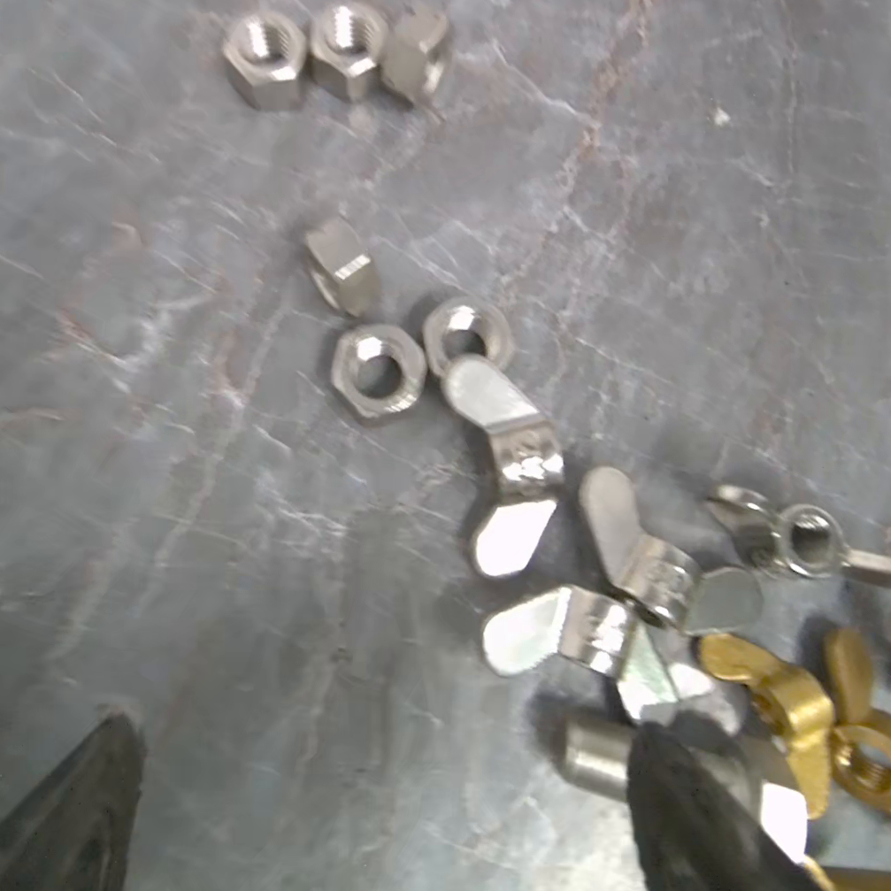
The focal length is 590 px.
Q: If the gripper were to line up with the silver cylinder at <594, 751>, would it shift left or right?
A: right
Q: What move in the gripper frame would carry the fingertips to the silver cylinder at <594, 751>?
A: 0.049 m right, 0.039 m down and 0.025 m forward
